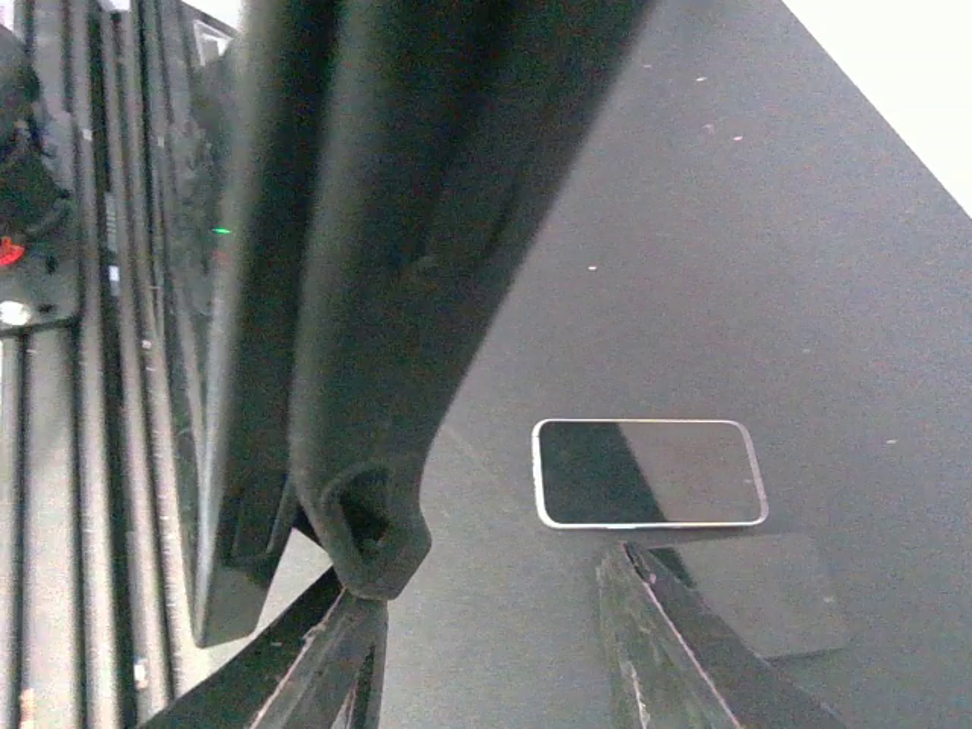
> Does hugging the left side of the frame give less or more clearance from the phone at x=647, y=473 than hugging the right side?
more
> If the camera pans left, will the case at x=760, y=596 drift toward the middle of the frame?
no
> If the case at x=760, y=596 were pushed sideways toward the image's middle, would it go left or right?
left
